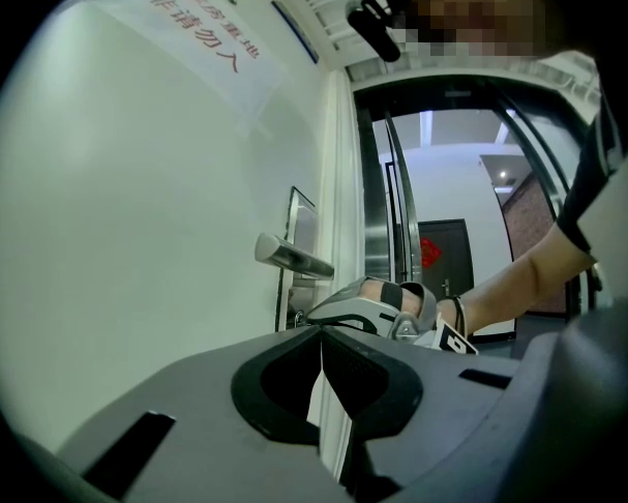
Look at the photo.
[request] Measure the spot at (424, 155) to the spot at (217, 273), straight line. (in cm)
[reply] 549.8 centimeters
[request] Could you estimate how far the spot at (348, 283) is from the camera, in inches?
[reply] 12.4 inches
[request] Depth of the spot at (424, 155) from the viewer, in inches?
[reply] 138.9 inches
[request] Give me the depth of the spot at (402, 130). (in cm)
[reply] 347.2 centimeters
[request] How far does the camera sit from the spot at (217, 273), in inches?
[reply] 5.3 inches
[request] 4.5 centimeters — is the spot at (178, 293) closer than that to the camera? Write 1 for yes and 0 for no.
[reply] 0
